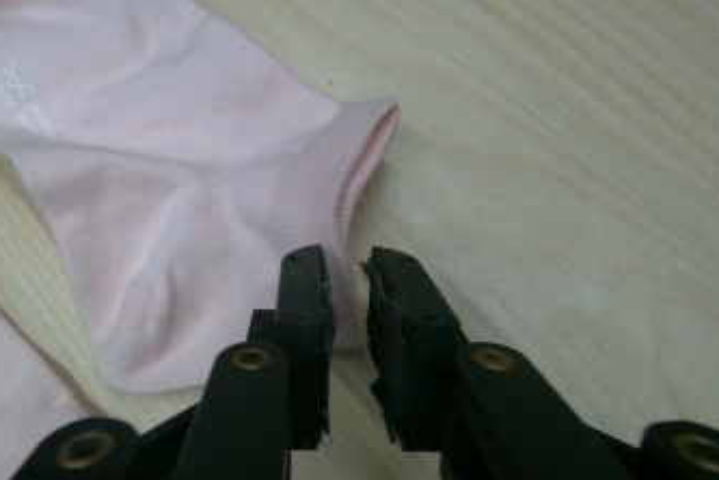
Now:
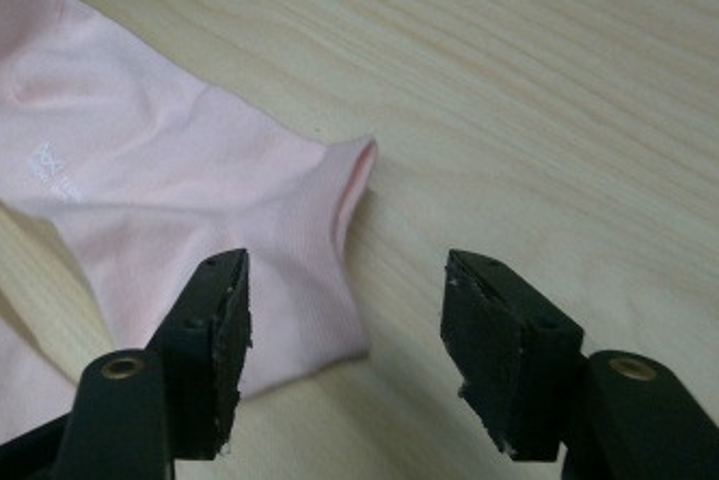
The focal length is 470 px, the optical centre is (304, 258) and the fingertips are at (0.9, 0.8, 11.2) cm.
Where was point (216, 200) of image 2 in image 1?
[208, 153]
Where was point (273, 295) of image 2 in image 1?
[260, 270]
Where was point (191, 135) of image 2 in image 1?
[184, 72]
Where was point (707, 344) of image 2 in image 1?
out of view
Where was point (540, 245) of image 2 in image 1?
[566, 246]
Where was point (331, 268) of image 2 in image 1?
[333, 249]
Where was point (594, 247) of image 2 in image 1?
[626, 256]
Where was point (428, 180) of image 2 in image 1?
[451, 157]
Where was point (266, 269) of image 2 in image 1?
[256, 240]
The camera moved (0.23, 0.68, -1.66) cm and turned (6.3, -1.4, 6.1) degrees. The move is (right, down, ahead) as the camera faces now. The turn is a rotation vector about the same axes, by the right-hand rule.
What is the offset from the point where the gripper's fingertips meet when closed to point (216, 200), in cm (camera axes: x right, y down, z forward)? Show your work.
Match in image 1: (208, 153)
Lens distortion: small
Corrected for the turn = (208, 153) rotated by (-6.3, 1.4, -6.1) degrees = (214, 216)
Parallax in y = 216 - 200 = 16 px
Pixels from centre = 216 - 258 = -42 px
Depth = (focal length * move down - pixels from centre * move ahead) / parallax = (470 * 0.68 - (-42) * (-1.66)) / 16 = (319.6 - 69.72) / 16 = 249.88 / 16 = 15.6 cm
Right of the camera = (x - centre x) * depth / focal length = (216 - 304) * 15.6 / 470 = -2.9 cm
Down from the camera = (y - centre y) * depth / focal length = (200 - 258) * 15.6 / 470 = -1.9 cm
Offset = (right, down, depth) - fingertips = (-2.9, -1.9, 15.6) - (0.9, 0.8, 11.2) = (-3.8, -2.7, 4.4) cm
Between the fingers? no
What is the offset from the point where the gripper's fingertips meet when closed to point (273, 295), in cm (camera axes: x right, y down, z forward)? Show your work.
Match in image 1: (260, 270)
Lens distortion: small
Corrected for the turn = (260, 270) rotated by (-6.3, 1.4, -6.1) degrees = (275, 326)
Parallax in y = 326 - 295 = 31 px
Pixels from centre = 326 - 258 = 68 px
Depth = (focal length * move down - pixels from centre * move ahead) / parallax = (470 * 0.68 - 68 * (-1.66)) / 31 = (319.6 - (-112.88)) / 31 = 432.48 / 31 = 14.0 cm
Right of the camera = (x - centre x) * depth / focal length = (273 - 304) * 14.0 / 470 = -0.9 cm
Down from the camera = (y - centre y) * depth / focal length = (295 - 258) * 14.0 / 470 = 1.1 cm
Offset = (right, down, depth) - fingertips = (-0.9, 1.1, 14.0) - (0.9, 0.8, 11.2) = (-1.8, 0.3, 2.8) cm
Between the fingers? no
